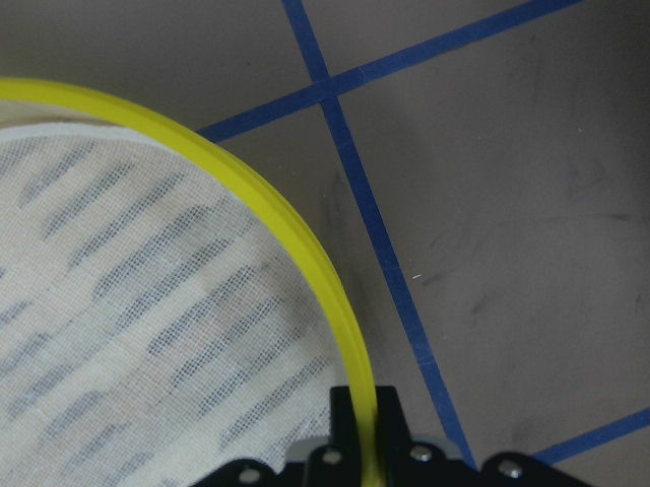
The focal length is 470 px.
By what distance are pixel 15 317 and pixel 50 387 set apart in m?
0.029

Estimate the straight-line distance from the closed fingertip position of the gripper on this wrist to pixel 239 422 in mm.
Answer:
45

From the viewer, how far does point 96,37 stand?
253 millimetres

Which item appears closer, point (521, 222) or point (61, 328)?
point (61, 328)

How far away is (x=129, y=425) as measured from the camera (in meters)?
0.173

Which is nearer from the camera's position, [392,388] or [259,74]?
[392,388]

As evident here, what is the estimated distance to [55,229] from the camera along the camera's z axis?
16.7cm

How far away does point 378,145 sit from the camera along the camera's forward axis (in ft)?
0.851

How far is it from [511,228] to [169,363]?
0.192m

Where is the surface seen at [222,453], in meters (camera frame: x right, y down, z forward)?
(-0.039, 0.077, 0.170)

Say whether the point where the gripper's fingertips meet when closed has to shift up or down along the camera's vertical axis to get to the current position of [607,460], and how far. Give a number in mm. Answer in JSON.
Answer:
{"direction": "down", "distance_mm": 67}

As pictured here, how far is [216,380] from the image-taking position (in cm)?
17.1

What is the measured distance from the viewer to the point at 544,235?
26.3cm

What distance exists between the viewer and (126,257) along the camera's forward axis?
0.554 ft

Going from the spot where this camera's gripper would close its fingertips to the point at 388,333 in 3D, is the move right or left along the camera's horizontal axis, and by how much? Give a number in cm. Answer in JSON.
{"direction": "right", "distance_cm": 2.1}

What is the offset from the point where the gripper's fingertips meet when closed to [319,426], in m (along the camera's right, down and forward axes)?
(-0.015, 0.006, 0.005)

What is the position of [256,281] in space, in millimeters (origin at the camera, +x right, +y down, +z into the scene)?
(-26, 15, 166)

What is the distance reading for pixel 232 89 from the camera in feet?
0.841

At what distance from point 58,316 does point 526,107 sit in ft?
0.814

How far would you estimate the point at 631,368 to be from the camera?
268 mm

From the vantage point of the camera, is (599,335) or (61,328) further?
(599,335)

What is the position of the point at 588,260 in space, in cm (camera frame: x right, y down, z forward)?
(14.5, 1.1, 26.4)

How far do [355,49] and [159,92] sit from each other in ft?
0.360

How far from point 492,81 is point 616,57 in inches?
2.83

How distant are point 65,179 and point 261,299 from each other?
8.0cm
